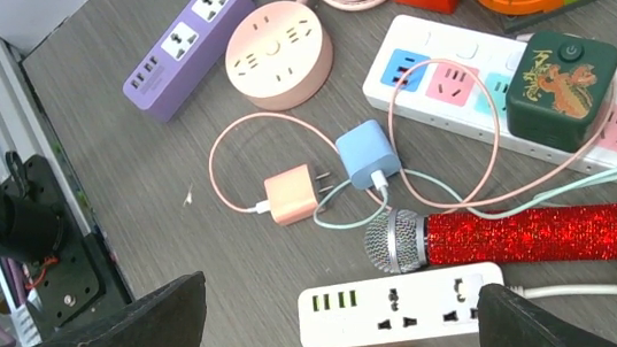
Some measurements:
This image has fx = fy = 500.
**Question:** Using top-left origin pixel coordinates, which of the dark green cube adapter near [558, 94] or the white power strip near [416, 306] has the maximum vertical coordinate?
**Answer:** The white power strip

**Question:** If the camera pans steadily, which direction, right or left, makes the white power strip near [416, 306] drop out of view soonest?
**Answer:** Left

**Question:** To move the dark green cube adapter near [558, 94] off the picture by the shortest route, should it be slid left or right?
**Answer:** Right

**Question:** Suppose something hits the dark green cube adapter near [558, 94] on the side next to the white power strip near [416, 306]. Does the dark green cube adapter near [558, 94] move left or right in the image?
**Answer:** Right

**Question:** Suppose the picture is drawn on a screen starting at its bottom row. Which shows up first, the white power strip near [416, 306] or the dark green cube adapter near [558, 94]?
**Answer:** The white power strip

